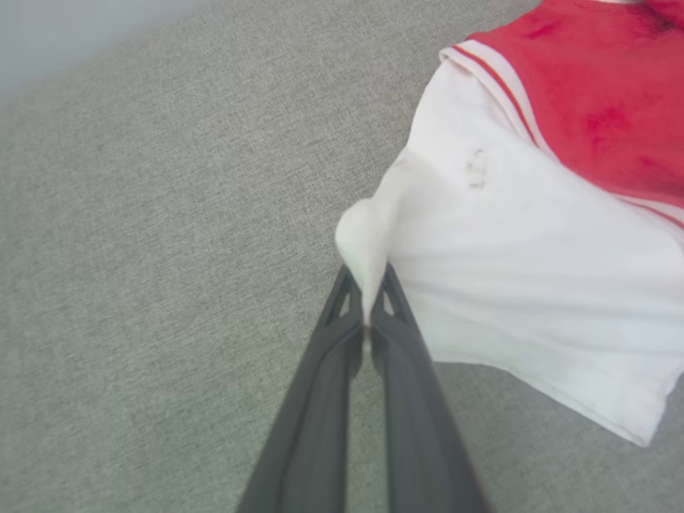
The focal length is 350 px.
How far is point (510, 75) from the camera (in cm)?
14.9
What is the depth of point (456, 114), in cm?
14.8
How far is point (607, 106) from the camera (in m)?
0.149
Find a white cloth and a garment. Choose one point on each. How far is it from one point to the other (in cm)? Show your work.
White cloth: pixel (561, 296), depth ≈ 12.3 cm
Garment: pixel (590, 219), depth ≈ 12.9 cm
Difference in the image plane ≈ 3.1 cm
Depth difference = 12.9 - 12.3 = 0.6 cm
Distance = √(difference in the image plane² + depth difference²) = √(3.1² + 0.6²) = 3.2 cm
